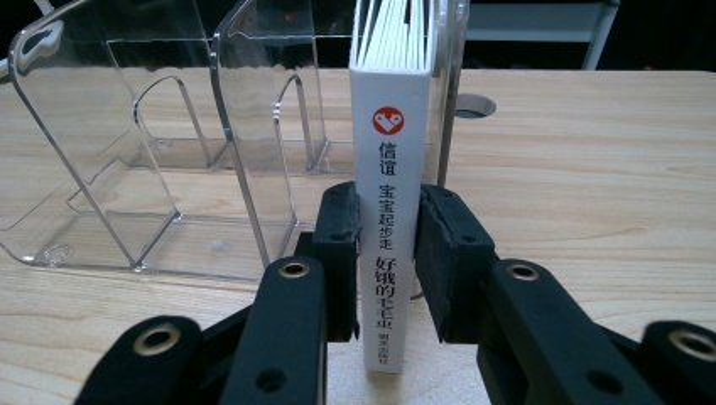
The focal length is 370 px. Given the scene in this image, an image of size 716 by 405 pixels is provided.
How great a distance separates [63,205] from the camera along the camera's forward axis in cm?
26.1

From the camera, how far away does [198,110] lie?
0.254 m

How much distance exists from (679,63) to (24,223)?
2.517 meters

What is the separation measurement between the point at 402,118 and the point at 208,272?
17.0cm

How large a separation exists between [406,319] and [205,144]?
211mm

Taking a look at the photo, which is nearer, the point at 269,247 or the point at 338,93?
the point at 269,247

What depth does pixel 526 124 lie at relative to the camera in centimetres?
30.8

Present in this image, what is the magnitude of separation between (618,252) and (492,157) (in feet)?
0.343

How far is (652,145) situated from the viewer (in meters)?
0.275

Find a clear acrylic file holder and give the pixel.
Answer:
[127, 169]

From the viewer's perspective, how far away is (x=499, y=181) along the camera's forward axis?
0.253 m

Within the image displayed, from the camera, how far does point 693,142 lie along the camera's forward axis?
275 millimetres

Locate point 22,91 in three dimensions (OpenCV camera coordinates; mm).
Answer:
(-126, -42, 138)

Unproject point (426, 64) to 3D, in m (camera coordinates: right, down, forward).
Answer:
(0.014, -0.028, 0.073)

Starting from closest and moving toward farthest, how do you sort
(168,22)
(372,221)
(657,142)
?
(372,221) < (168,22) < (657,142)

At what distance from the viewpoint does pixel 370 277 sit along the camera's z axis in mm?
107

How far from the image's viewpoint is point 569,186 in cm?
24.5

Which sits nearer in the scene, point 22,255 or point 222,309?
point 222,309
